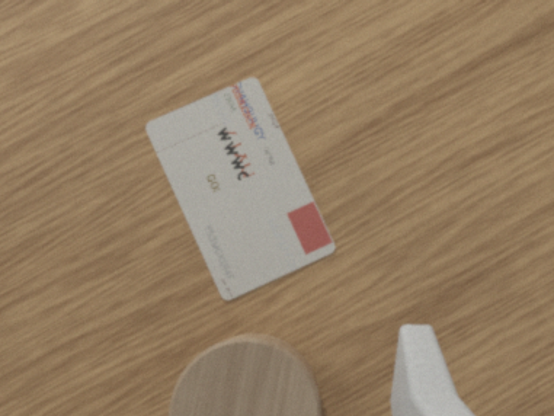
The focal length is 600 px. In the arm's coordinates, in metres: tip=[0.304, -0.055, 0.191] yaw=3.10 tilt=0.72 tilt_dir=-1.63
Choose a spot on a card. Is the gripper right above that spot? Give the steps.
Card: pixel (240, 188)
Spot straight below the gripper: (247, 330)
Gap right in the picture ≈ -0.004 m
Gap up in the picture ≈ 0.062 m
Picture right, in the arm's axes = (cos(yaw), sin(yaw)) = (cos(3.10), sin(3.10)) = (-0.999, 0.042)
Picture up, in the arm's axes = (-sin(yaw), cos(yaw)) = (-0.042, -0.999)
Move = gap right * picture right + gap up * picture up = -0.004 * (-0.999, 0.042) + 0.062 * (-0.042, -0.999) = (0.001, -0.062) m
Target = tip + move = (0.304, -0.055) + (0.001, -0.062) = (0.305, -0.117) m
Length of the move = sqrt(0.001^2 + (-0.062)^2) = 0.062 m
Lined up (within 0.02 m)? 0.062 >= 0.02, so no
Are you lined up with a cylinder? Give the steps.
Cylinder: pixel (246, 413)
Spot straight below the gripper: (247, 330)
Gap right in the picture ≈ 0.004 m
Gap up in the picture ≈ -0.029 m
Picture right, in the arm's axes = (cos(yaw), sin(yaw)) = (cos(3.10), sin(3.10)) = (-0.999, 0.042)
Picture up, in the arm's axes = (-sin(yaw), cos(yaw)) = (-0.042, -0.999)
Move = gap right * picture right + gap up * picture up = 0.004 * (-0.999, 0.042) + (-0.029) * (-0.042, -0.999) = (-0.003, 0.029) m
Target = tip + move = (0.304, -0.055) + (-0.003, 0.029) = (0.301, -0.026) m
Length of the move = sqrt((-0.003)^2 + 0.029^2) = 0.029 m
Lined up (within 0.02 m)? 0.029 >= 0.02, so no
